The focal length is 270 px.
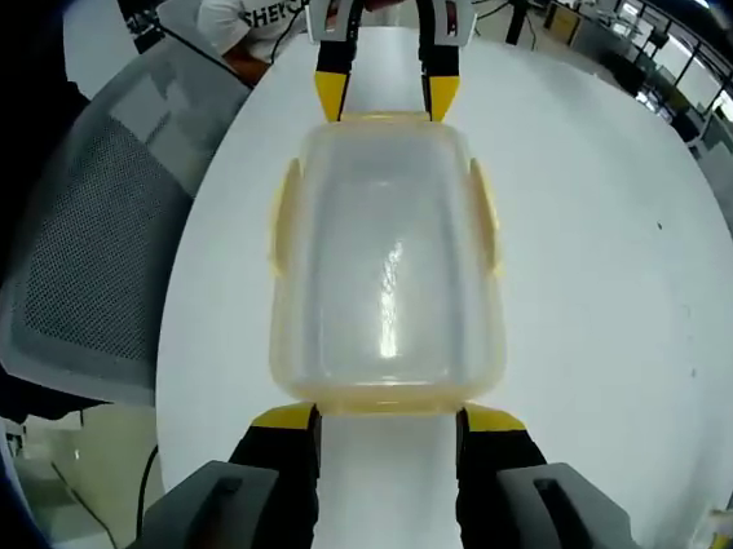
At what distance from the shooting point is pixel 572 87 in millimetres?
329

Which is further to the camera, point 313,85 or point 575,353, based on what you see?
point 313,85

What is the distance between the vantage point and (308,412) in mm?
93

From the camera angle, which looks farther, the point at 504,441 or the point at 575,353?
the point at 575,353

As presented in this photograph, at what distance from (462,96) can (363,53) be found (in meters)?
0.197

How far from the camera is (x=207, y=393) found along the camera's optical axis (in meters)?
0.175

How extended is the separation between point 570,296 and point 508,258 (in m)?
0.067

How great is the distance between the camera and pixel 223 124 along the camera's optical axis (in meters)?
0.309

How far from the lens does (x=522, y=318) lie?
183 millimetres

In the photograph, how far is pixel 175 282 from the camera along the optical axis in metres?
0.212

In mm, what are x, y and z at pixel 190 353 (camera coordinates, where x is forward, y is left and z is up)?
(187, 147, -63)

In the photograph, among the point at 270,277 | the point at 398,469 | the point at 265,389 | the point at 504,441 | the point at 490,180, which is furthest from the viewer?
the point at 490,180

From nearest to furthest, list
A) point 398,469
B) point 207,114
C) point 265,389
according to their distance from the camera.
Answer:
point 398,469, point 265,389, point 207,114

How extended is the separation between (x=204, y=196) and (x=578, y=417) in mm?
405

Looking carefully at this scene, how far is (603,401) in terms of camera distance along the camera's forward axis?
0.149 metres

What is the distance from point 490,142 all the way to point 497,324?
7.84 inches

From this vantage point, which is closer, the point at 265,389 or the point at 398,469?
the point at 398,469

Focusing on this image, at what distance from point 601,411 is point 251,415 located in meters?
0.286

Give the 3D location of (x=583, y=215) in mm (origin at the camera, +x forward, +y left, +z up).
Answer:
(214, -224, 65)

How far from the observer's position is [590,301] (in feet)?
0.597

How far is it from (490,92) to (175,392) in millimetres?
502

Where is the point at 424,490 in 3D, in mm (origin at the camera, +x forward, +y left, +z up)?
(142, -38, -148)

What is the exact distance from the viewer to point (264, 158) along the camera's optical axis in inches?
10.12
